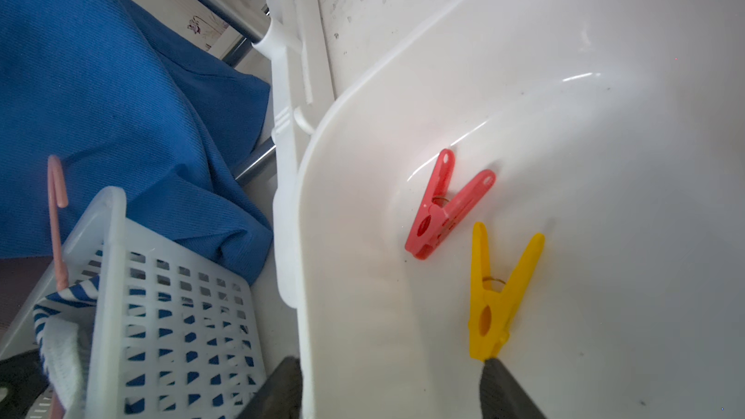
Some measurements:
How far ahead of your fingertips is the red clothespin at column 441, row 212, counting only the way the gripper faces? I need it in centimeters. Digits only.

7.5

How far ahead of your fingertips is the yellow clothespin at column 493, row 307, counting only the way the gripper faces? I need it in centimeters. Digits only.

3.7

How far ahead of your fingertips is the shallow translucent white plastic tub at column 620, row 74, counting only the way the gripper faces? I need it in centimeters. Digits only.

7.9

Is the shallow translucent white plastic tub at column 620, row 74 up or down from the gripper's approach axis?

up

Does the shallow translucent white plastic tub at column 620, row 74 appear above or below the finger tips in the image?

above

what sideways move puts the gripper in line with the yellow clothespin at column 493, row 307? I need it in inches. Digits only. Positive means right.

1.7

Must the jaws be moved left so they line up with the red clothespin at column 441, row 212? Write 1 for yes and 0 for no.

0

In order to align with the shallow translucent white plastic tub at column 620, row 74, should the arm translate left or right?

right

